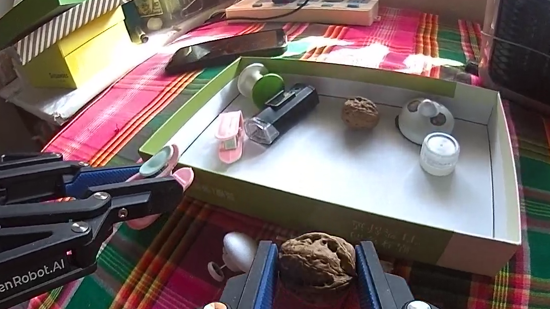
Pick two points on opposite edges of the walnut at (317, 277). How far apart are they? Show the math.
Physical size ~ 2.7 cm
Opposite edges: (316, 232), (318, 303)
Size in pixels = sqrt((318 - 316)**2 + (303 - 232)**2) = 71 px
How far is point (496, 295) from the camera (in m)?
0.14
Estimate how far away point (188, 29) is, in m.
0.53
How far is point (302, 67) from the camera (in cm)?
26.5
